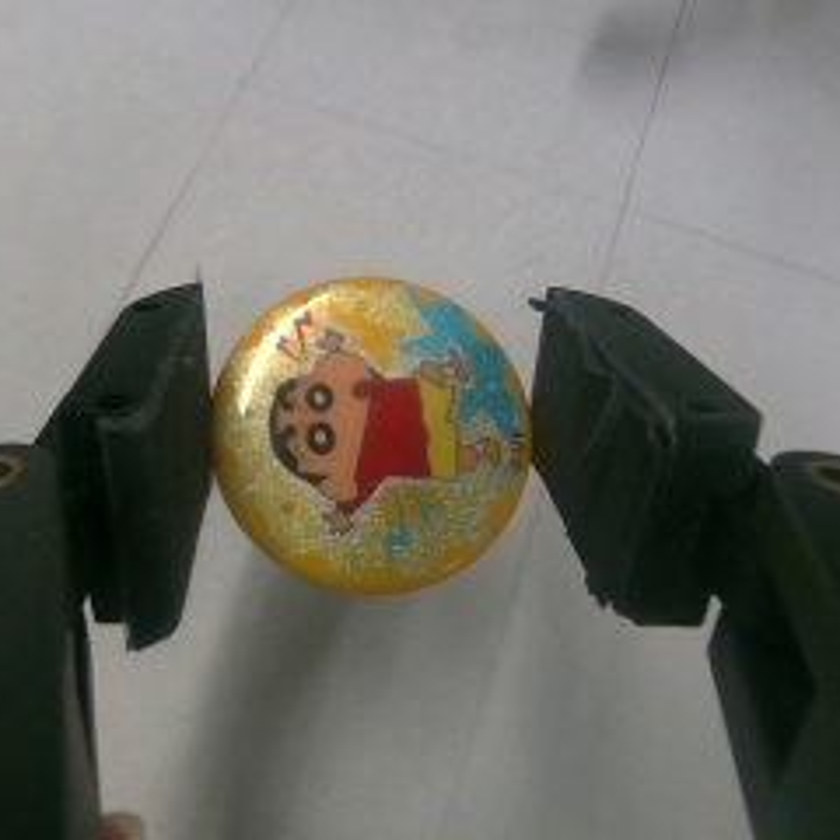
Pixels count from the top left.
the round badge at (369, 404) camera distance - 3.6 inches.
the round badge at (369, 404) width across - 1.5 inches.
